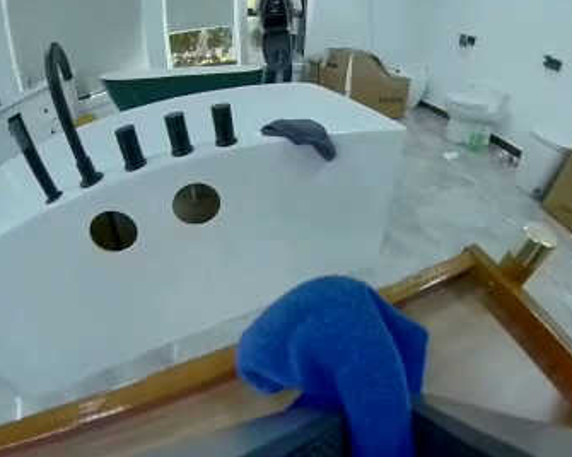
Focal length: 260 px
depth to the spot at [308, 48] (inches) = 122
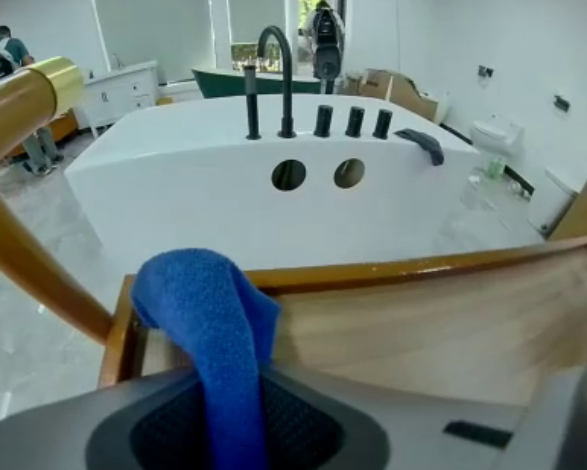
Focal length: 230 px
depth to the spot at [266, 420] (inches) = 3
